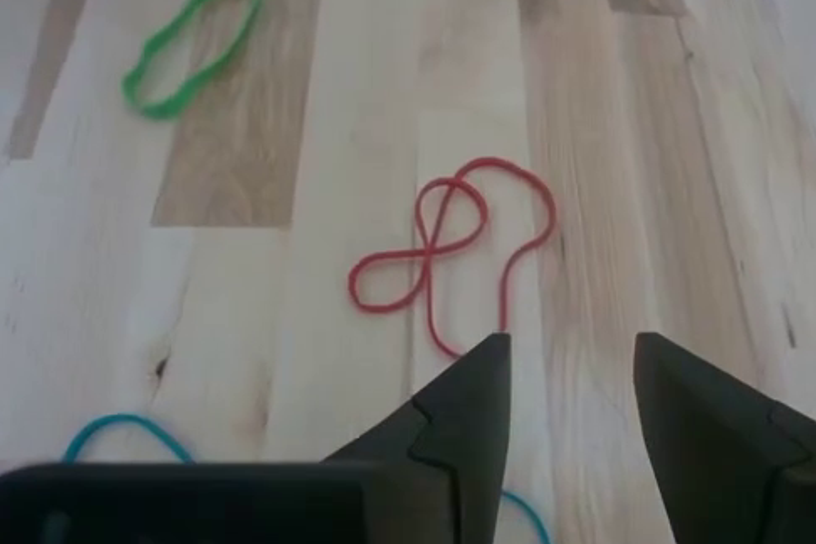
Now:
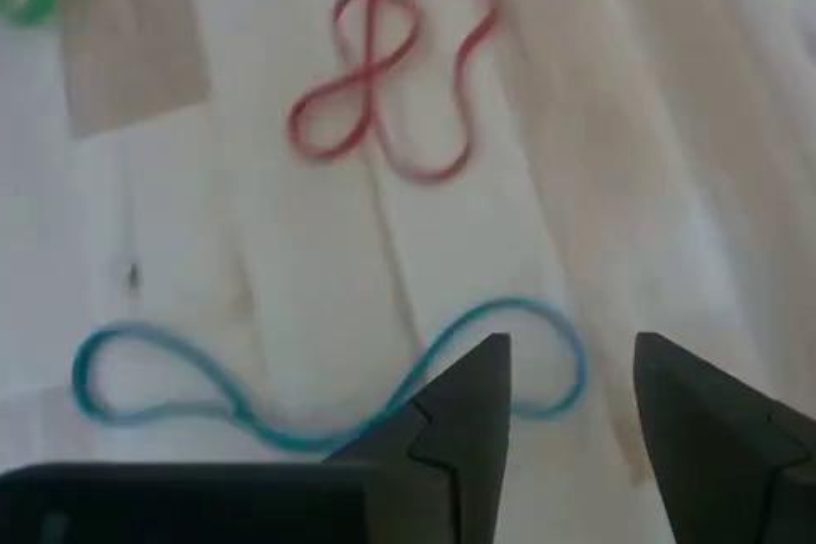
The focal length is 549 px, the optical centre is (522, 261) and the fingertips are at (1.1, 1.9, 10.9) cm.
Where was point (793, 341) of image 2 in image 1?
out of view
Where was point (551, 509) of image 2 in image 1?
out of view
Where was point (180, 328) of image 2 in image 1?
[189, 429]
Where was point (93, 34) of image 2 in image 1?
[201, 146]
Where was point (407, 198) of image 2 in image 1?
[431, 367]
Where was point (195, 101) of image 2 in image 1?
[275, 228]
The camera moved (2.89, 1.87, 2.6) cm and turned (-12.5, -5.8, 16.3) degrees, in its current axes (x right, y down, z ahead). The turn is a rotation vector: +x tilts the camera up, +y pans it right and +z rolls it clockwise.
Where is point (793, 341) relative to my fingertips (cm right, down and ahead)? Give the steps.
Match in image 1: out of view, so can't triangulate
Estimated depth ≈ 14.8 cm
Right of the camera = (x − centre x) × depth ÷ focal length = (793 − 522) × 14.8 ÷ 549 = 7.3 cm
Down from the camera = (y − centre y) × depth ÷ focal length = (341 − 261) × 14.8 ÷ 549 = 2.2 cm
Offset = (right, down, depth) − fingertips = (7.3, 2.2, 14.8) − (1.1, 1.9, 10.9) = (6.2, 0.3, 3.9) cm
Is that point where the fingertips would close? no
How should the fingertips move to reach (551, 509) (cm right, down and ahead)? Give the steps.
Match in image 1: out of view, so can't triangulate
Estimated depth ≈ 14.3 cm
Right of the camera = (x − centre x) × depth ÷ focal length = (551 − 522) × 14.3 ÷ 549 = 0.8 cm
Down from the camera = (y − centre y) × depth ÷ focal length = (509 − 261) × 14.3 ÷ 549 = 6.5 cm
Offset = (right, down, depth) − fingertips = (0.8, 6.5, 14.3) − (1.1, 1.9, 10.9) = (-0.3, 4.6, 3.4) cm
Is that point where the fingertips would close? no
